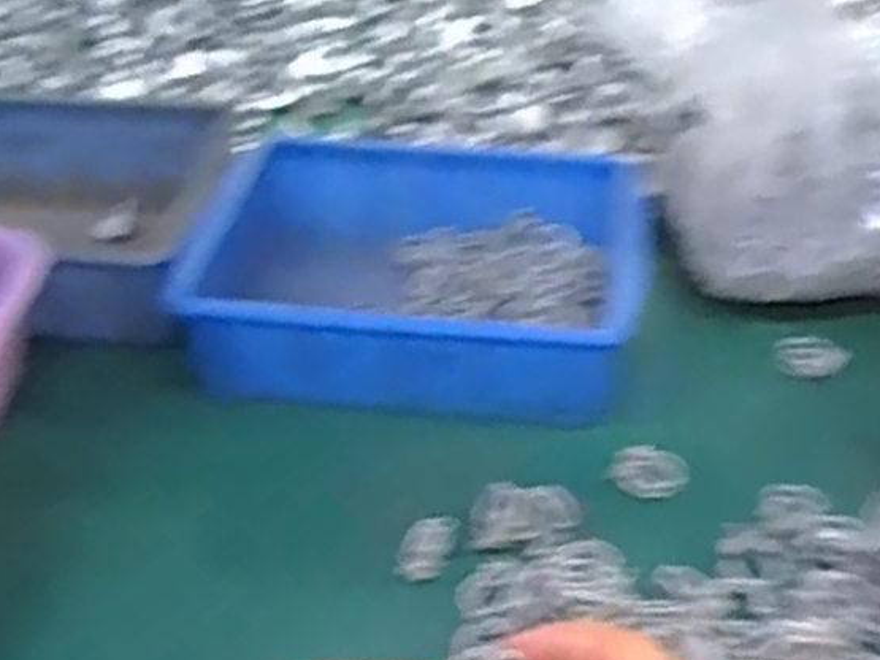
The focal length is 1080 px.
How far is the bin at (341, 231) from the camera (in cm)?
63.9
